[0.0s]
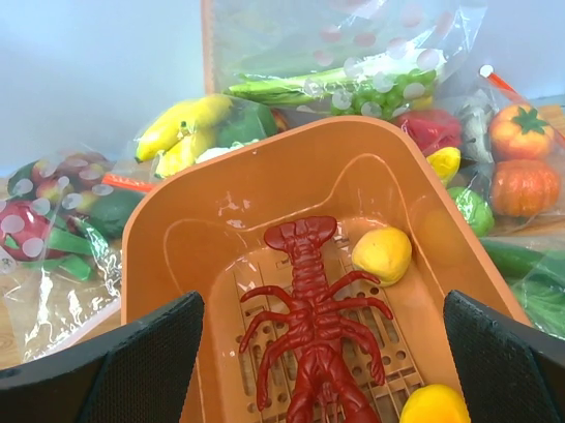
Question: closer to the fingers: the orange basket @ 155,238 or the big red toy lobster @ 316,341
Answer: the big red toy lobster

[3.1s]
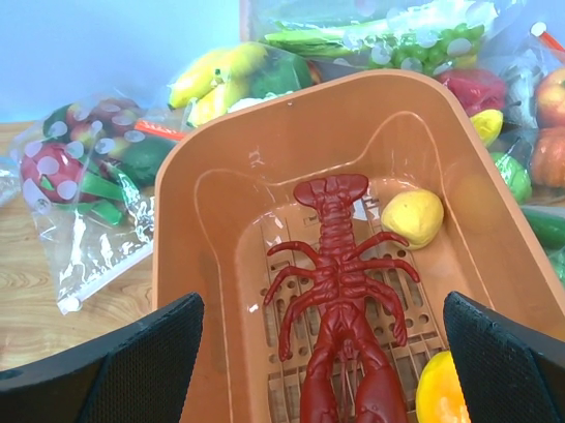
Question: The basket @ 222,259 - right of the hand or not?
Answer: no

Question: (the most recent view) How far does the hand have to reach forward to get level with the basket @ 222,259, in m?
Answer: 0.190 m

